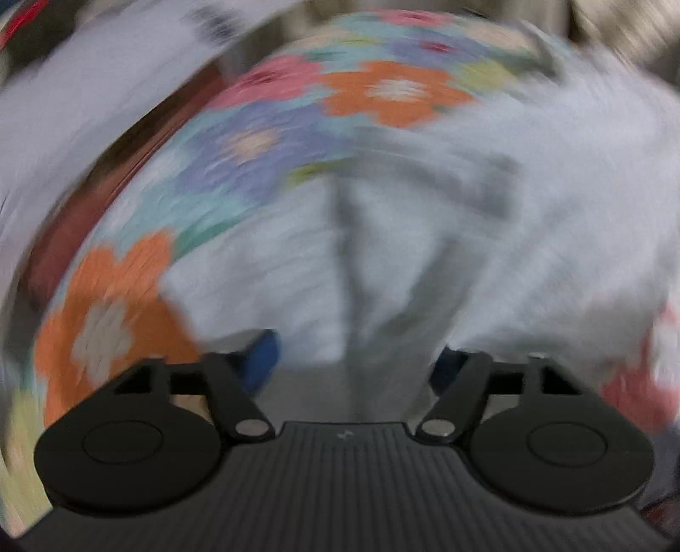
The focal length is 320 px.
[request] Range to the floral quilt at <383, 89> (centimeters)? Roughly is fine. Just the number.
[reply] 31
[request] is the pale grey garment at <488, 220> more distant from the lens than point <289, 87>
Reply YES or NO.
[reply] NO
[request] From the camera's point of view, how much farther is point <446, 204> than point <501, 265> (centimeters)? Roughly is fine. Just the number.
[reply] 3
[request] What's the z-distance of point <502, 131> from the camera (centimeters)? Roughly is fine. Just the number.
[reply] 25
